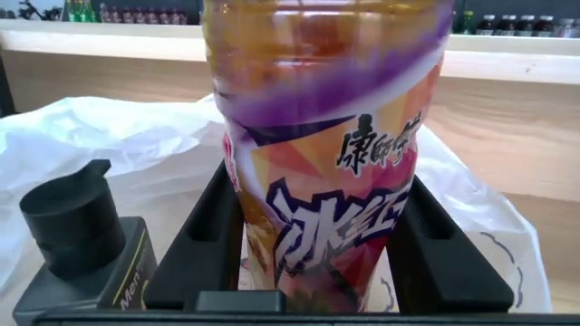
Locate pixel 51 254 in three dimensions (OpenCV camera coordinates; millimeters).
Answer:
(-89, 34, 112)

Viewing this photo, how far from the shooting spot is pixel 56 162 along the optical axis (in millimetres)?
155

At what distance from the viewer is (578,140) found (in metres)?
0.26

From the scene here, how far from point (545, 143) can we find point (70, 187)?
355mm

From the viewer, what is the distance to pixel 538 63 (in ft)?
0.68

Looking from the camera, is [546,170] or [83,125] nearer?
[83,125]

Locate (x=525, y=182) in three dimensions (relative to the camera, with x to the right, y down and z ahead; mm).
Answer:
(235, 18, 293)

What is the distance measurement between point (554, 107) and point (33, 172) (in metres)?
0.38

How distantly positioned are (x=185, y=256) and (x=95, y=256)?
0.07 m

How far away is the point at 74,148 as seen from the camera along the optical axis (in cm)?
15.6

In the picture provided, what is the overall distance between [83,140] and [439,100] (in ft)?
0.94

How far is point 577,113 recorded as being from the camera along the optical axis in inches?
9.82

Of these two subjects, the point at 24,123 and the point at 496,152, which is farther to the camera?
the point at 496,152

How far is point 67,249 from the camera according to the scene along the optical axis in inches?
4.36

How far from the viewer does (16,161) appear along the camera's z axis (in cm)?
14.8

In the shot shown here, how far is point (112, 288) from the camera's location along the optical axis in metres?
0.12

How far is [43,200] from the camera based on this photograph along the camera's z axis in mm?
107

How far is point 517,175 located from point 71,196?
35.6cm

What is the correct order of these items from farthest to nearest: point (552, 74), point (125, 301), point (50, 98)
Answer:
point (50, 98), point (552, 74), point (125, 301)

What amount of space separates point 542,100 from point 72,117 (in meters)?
0.35

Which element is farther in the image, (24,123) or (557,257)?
(557,257)

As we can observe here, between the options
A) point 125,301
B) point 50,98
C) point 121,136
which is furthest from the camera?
point 50,98

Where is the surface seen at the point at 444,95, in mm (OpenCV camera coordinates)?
(147, -65, 278)
